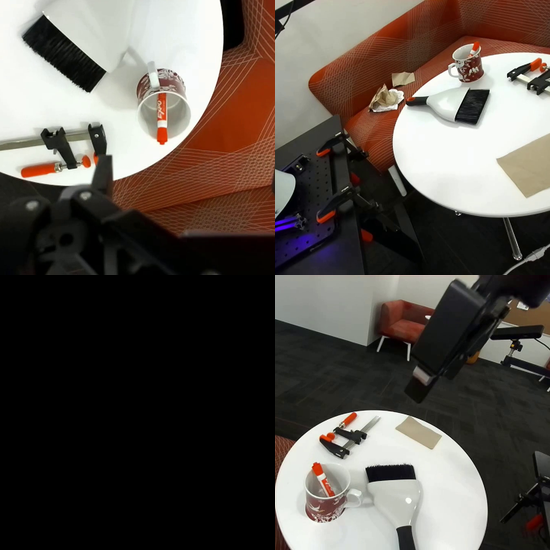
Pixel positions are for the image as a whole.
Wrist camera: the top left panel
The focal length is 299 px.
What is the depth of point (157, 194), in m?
1.13
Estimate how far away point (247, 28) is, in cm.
83.0
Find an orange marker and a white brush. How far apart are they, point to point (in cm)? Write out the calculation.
Orange marker: pixel (161, 111), depth ≈ 44.6 cm
White brush: pixel (96, 20), depth ≈ 45.0 cm
Gap across the image ≈ 16.7 cm
Depth gap = 45.0 - 44.6 = 0.4 cm
Distance = sqrt(gap across the image^2 + depth gap^2) = sqrt(16.7^2 + 0.4^2) = 16.7 cm
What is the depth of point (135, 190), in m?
1.12
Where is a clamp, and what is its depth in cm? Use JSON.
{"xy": [64, 149], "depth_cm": 60.6}
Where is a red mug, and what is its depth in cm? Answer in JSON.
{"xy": [172, 82], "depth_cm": 49.9}
